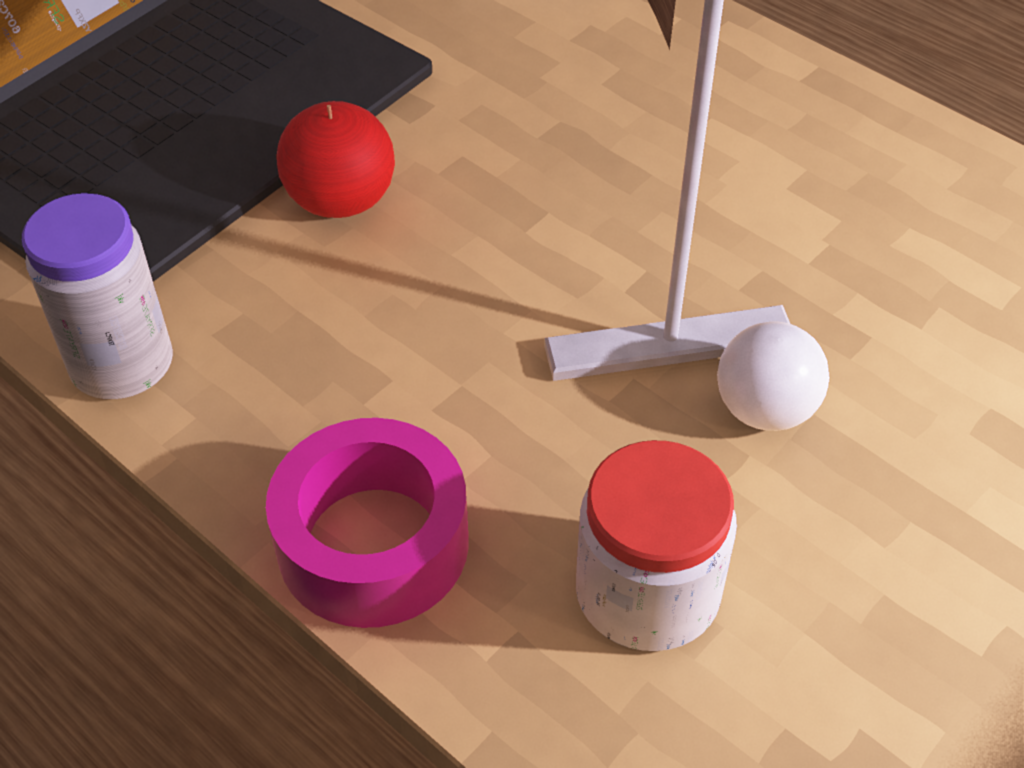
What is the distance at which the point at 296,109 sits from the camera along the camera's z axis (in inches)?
40.87

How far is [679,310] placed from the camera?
869 millimetres

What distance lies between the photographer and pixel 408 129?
1.042m

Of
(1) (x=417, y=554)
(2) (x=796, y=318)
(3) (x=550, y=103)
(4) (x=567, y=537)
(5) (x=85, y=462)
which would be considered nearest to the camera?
(1) (x=417, y=554)

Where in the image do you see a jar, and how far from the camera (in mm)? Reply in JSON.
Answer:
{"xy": [654, 545], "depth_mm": 695}

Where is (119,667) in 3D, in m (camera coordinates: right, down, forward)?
(-0.471, 0.340, 1.660)

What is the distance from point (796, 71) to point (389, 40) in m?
0.320

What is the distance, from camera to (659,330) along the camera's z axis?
2.943 feet

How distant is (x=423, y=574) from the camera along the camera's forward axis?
750 millimetres

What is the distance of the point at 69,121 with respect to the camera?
102.9cm

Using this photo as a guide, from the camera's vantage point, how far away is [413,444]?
0.794 m

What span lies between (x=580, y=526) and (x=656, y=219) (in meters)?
0.322

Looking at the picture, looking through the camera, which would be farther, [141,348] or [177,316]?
[177,316]

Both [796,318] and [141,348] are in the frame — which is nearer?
[141,348]

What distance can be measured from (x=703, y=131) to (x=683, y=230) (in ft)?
0.245

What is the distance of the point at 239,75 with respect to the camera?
1.064 meters

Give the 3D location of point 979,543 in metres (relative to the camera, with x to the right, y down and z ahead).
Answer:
(0.273, 0.093, 0.807)

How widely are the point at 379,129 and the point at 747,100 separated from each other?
0.298 m
